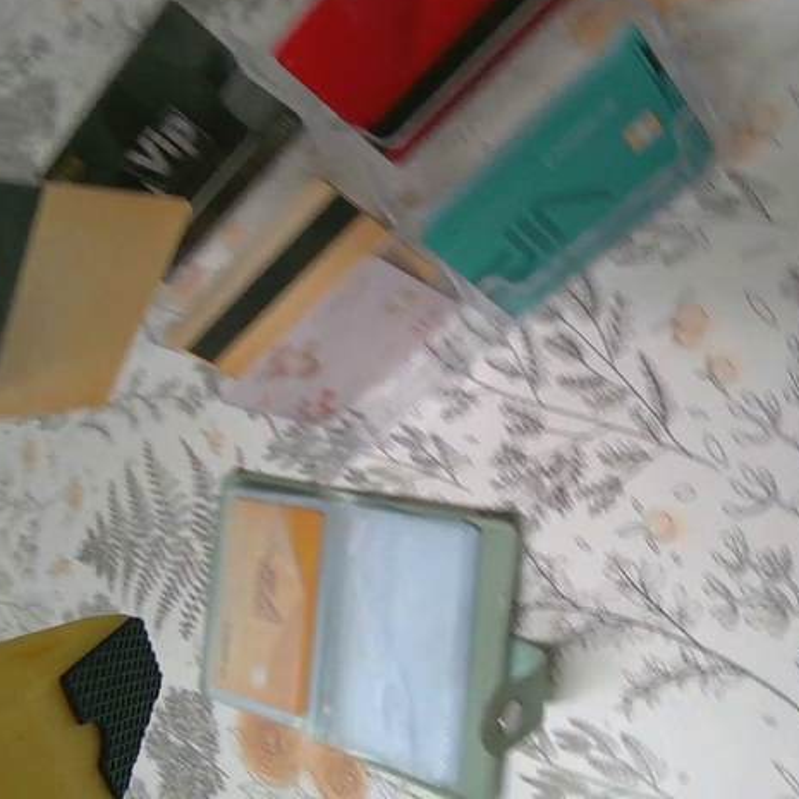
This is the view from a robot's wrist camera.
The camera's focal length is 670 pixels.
<question>If the gripper ignored the item closer to the image's top edge, which of the orange card at pixel (x=268, y=602) or the tan card at pixel (x=69, y=301) would it pick? Return JSON.</question>
<answer>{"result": "the orange card"}</answer>
<question>To decrease the gap between the orange card at pixel (x=268, y=602) and the tan card at pixel (x=69, y=301) by moving only the orange card at pixel (x=268, y=602), do I sweep it right or left in the image? Return JSON.</question>
<answer>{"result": "left"}</answer>
<question>For a time-of-flight sensor at the lens, would the orange card at pixel (x=268, y=602) or the tan card at pixel (x=69, y=301) return its echo later? Answer the tan card at pixel (x=69, y=301) or the orange card at pixel (x=268, y=602). Return JSON.</question>
<answer>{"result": "the orange card"}</answer>
<question>Suppose the image were accidentally flipped horizontally. Would the orange card at pixel (x=268, y=602) then show up to the left or right of the tan card at pixel (x=69, y=301)? Return JSON.</question>
<answer>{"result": "left"}</answer>
